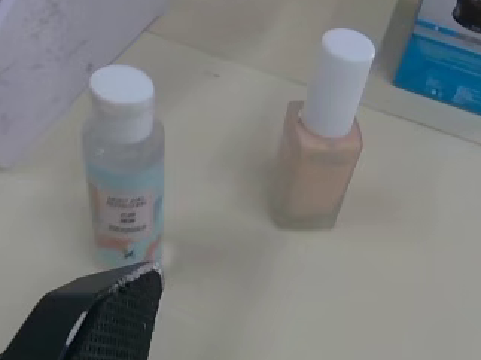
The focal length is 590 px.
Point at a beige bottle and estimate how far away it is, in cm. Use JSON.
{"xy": [322, 145], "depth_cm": 27.2}
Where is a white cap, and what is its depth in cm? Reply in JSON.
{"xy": [347, 52], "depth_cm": 24.5}
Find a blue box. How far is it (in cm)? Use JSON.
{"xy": [466, 60], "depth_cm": 38.7}
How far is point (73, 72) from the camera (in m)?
0.32
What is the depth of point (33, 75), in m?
0.29
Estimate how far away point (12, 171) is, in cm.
29.7
